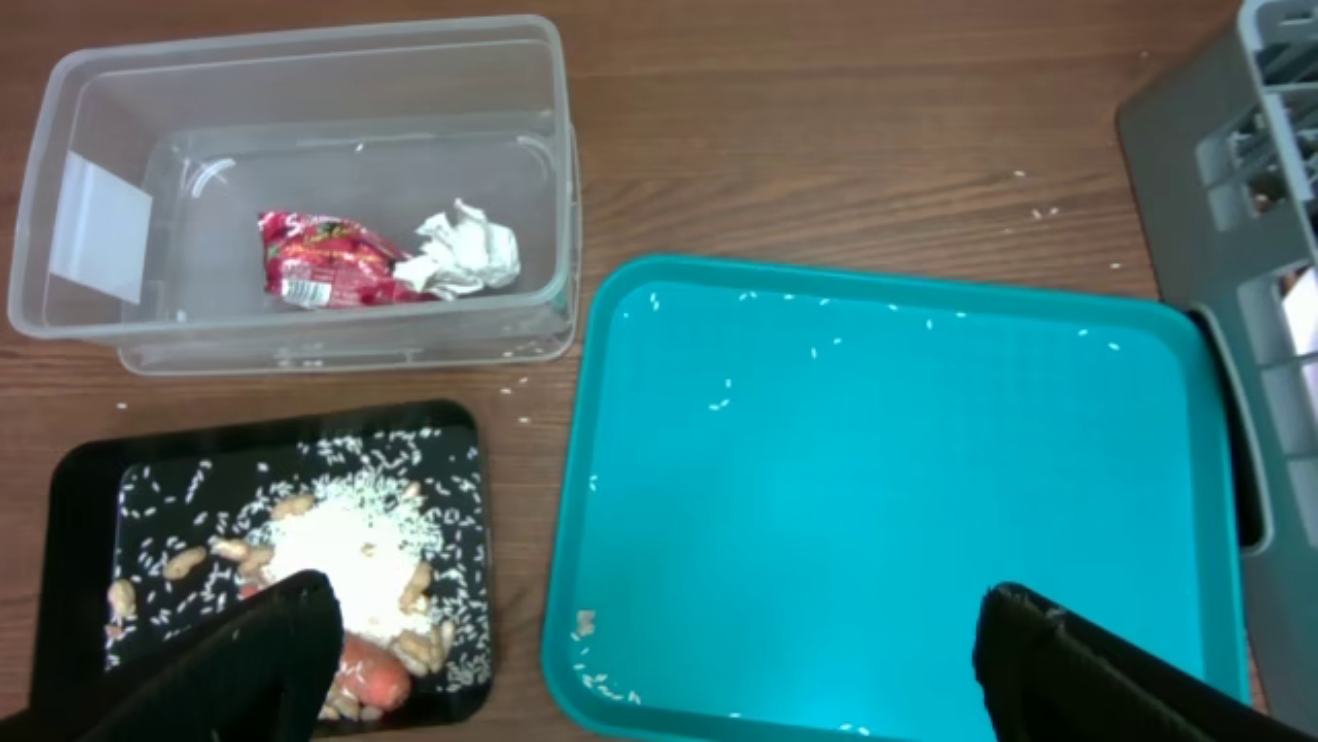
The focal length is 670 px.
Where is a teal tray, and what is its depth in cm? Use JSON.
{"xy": [872, 444], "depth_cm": 43.6}
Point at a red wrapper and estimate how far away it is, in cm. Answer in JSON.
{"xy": [332, 260], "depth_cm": 45.6}
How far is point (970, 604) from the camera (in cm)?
41.2
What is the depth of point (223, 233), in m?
0.485
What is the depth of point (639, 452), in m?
0.440
